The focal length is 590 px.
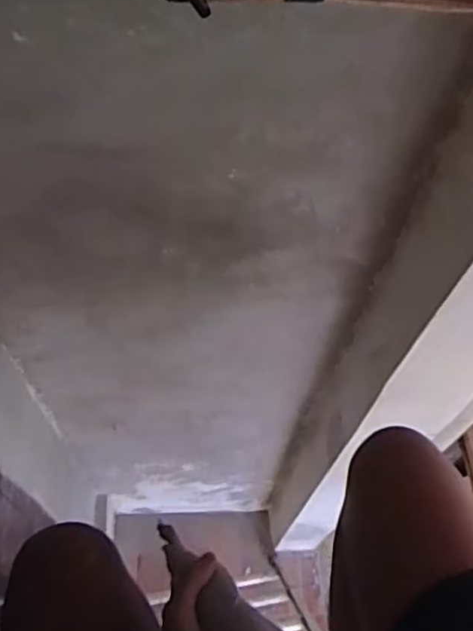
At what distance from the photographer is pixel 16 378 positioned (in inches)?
46.84

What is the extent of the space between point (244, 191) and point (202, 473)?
1397 millimetres

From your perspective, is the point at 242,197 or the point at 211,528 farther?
the point at 211,528

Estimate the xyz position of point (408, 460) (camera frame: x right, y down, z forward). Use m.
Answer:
(0.154, 0.128, 0.570)

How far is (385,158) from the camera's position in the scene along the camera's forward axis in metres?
0.733

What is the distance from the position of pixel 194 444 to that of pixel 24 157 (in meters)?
1.165

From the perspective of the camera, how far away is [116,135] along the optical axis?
0.663 m

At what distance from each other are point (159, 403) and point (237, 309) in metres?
0.459

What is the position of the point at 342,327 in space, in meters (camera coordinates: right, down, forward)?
(0.194, 0.017, 1.121)

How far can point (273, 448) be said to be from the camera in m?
1.736

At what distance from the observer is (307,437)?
1661 mm

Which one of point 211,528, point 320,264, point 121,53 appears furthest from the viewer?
point 211,528

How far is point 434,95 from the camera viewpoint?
2.104 feet

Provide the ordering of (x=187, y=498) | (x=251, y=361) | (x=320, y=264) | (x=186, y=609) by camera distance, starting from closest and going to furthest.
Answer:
(x=186, y=609) < (x=320, y=264) < (x=251, y=361) < (x=187, y=498)

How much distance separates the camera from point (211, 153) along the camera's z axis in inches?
27.30

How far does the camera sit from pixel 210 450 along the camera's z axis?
1741 millimetres

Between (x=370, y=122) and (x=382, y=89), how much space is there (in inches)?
1.95

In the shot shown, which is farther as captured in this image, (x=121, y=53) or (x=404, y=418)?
(x=404, y=418)

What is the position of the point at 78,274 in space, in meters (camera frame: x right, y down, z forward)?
(-0.251, -0.067, 0.925)

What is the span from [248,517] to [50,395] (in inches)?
56.16

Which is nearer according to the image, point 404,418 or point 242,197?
point 242,197

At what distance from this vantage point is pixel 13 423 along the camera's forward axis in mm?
1212

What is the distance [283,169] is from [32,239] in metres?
0.374
